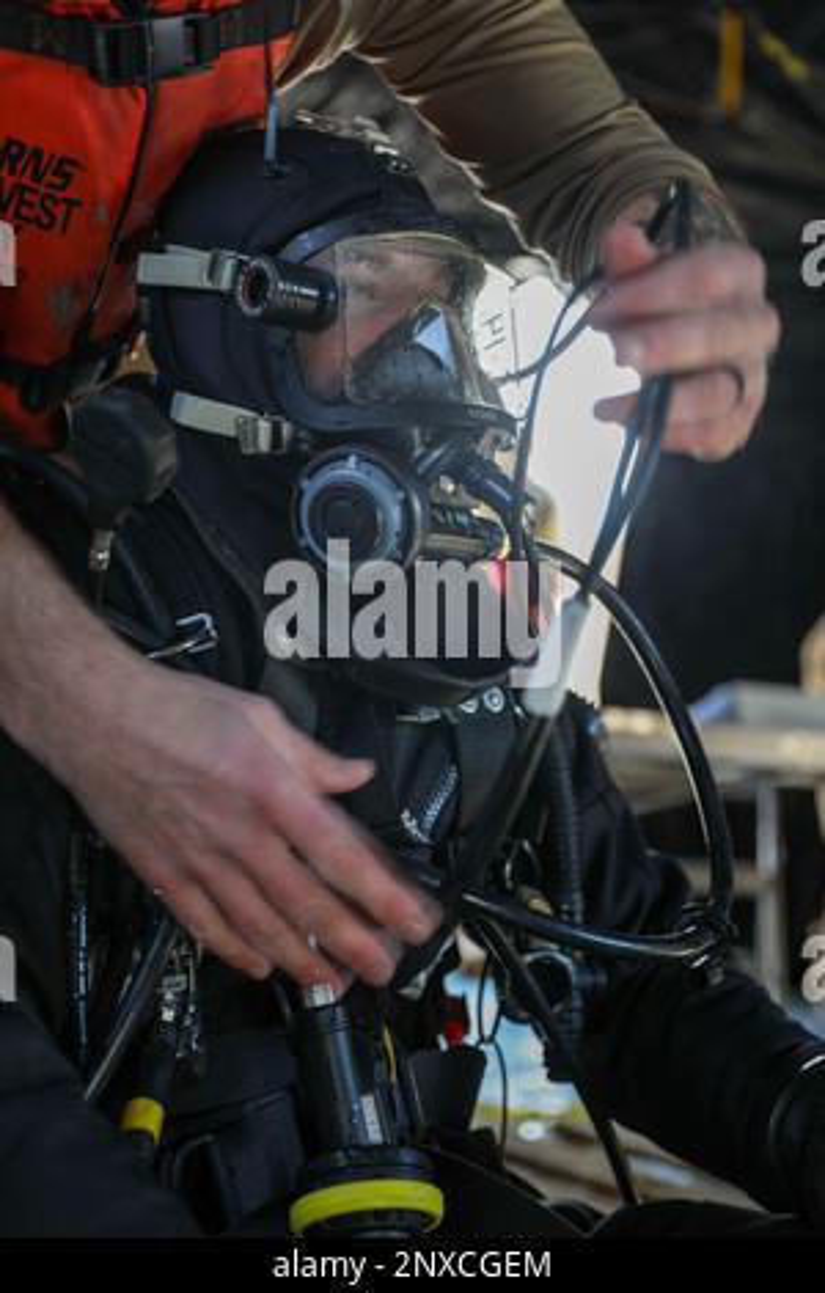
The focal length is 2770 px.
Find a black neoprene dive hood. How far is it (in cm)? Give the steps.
Pixel: (295, 235)
Opposite edges: (262, 411), (303, 127)
Apparent size = sqrt((303 - 262)^2 + (411 - 127)^2) = 287 px
Physical size: about 16.3 cm
Depth = focal length * physical size / apparent size = 2770 * 16.3 / 287 = 157.3 cm
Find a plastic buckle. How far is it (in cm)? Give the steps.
Pixel: (152, 48)
Opposite edges: (92, 61), (215, 37)
Apparent size = sqrt((215 - 92)^2 + (61 - 37)^2) = 125 px
Physical size: about 7.2 cm
Depth = focal length * physical size / apparent size = 2770 * 7.2 / 125 = 159.6 cm
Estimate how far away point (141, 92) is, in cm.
157.8
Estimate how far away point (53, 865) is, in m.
1.49
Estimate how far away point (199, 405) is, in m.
1.57
